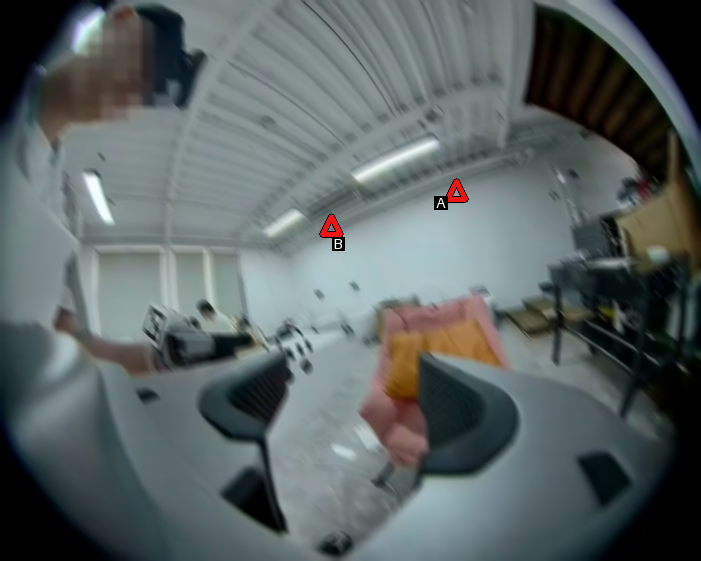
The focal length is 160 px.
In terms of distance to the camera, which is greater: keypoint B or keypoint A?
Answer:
Keypoint B.
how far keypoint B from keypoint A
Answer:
2.62 meters.
